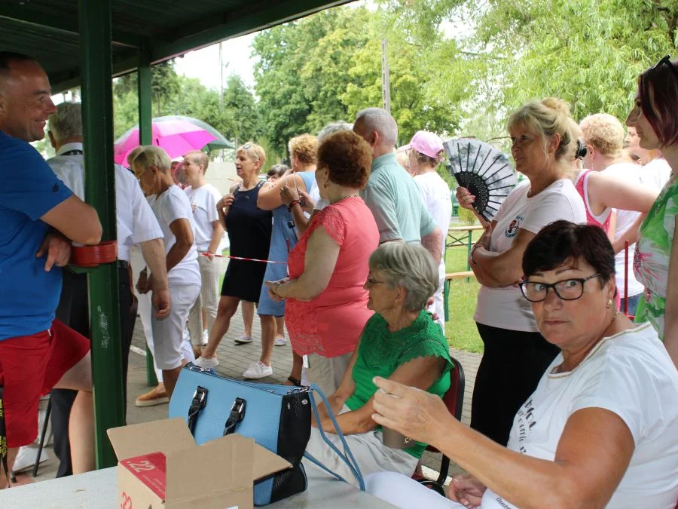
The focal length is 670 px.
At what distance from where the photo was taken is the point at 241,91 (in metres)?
46.6

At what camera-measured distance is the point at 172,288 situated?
483 cm

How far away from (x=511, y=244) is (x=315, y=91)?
3990cm

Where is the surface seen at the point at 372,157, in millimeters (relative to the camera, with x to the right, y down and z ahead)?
(191, -547, 3823)

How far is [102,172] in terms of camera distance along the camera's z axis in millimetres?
2578

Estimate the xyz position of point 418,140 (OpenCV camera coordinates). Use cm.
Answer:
(66, -94, 554)

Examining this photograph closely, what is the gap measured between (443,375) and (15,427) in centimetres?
160

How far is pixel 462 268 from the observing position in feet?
49.9

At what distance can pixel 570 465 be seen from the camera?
1.31 m

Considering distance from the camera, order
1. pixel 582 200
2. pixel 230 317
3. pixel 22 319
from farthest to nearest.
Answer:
pixel 230 317 → pixel 582 200 → pixel 22 319

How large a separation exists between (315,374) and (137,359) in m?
3.81

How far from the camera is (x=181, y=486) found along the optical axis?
130 centimetres

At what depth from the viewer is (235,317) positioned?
9.65m

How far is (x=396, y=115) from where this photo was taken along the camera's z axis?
32.5 metres

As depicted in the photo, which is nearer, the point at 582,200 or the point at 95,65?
the point at 95,65

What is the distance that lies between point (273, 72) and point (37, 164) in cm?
4523

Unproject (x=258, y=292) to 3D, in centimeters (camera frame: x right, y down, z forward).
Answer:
(-69, 33, 584)

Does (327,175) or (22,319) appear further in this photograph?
(327,175)

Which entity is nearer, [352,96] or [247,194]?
[247,194]

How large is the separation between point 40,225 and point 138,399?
9.72 ft

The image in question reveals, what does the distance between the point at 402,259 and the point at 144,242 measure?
70.9 inches

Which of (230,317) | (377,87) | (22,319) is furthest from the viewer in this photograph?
(377,87)

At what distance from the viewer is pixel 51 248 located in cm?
244
